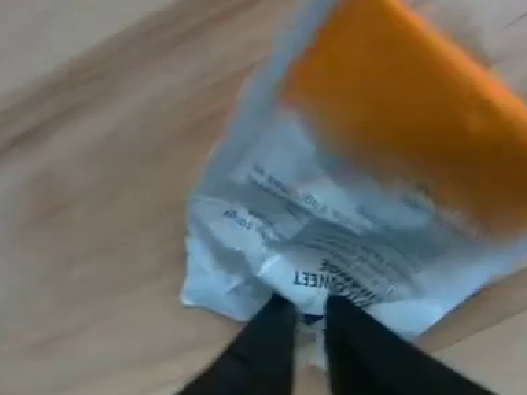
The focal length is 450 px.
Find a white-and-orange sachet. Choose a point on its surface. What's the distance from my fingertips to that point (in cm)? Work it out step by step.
Where the fingertips would meet: pixel (316, 317), depth ≈ 11.0 cm
White-and-orange sachet: pixel (383, 195), depth ≈ 8.3 cm
Ahead = object depth - fingertip depth = 8.3 - 11.0 = -2.7 cm
Right of the fingertips ≈ 1.0 cm
Down from the fingertips ≈ -2.7 cm
Straight-line distance = √(ahead² + right² + down²) = √((-2.7)² + 1.0² + (-2.7)²) = 3.9 cm
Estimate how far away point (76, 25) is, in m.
0.073
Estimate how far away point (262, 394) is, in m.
0.061
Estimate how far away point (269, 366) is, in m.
0.069
